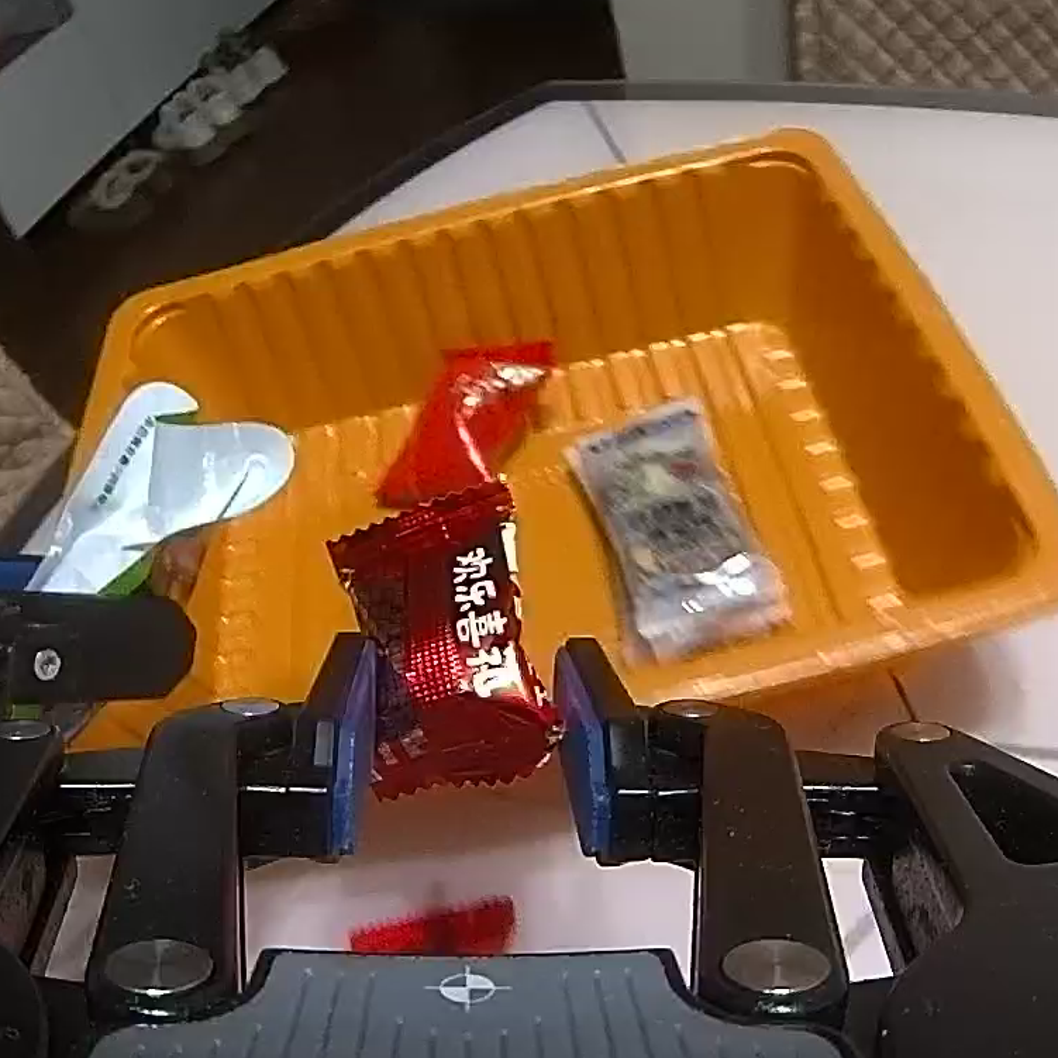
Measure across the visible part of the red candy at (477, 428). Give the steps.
Physical span ≈ 3.3 cm
Edges: (423, 402), (511, 445)
Apparent span = √((511 − 423)² + (445 − 402)²) = 98 px
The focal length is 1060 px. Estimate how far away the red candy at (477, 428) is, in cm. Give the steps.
Depth = focal length × physical span / apparent span = 1060 × 3.3 / 98 = 35.7 cm
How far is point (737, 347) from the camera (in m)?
0.381
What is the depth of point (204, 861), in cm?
6.9
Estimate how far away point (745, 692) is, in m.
0.217
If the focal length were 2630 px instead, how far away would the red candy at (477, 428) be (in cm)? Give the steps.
Depth = focal length × physical span / apparent span = 2630 × 3.3 / 98 = 88.6 cm
